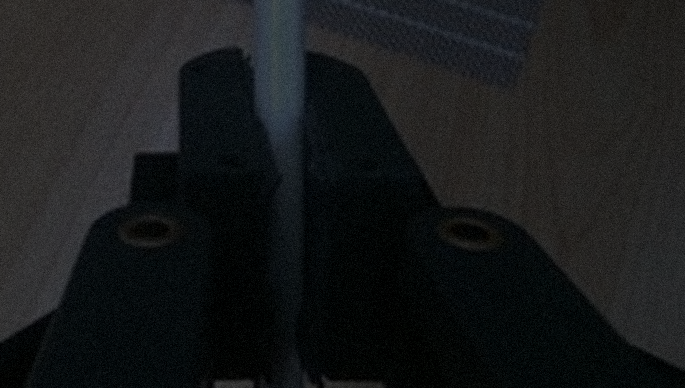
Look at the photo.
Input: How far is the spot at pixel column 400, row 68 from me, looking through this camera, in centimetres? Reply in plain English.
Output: In camera coordinates, the spot at pixel column 400, row 68 has a depth of 22.7 centimeters.
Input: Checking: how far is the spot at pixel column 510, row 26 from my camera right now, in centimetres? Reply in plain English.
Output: The distance between the camera and the spot at pixel column 510, row 26 comes out to 23.7 centimeters.
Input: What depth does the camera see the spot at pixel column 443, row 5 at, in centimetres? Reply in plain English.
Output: The scene depth at the spot at pixel column 443, row 5 is 23.9 centimeters.
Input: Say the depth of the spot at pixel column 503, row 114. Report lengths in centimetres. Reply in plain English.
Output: The distance between the lens and the spot at pixel column 503, row 114 is 22.3 centimeters.
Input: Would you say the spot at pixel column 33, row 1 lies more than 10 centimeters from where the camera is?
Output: yes
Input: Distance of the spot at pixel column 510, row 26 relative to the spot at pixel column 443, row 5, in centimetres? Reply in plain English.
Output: distance from the spot at pixel column 443, row 5 to the spot at pixel column 510, row 26 is roughly 2.1 centimeters
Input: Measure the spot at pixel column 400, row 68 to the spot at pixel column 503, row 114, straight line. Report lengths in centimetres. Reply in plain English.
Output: A string stretched from the spot at pixel column 400, row 68 to the spot at pixel column 503, row 114 would measure 3.1 centimeters.
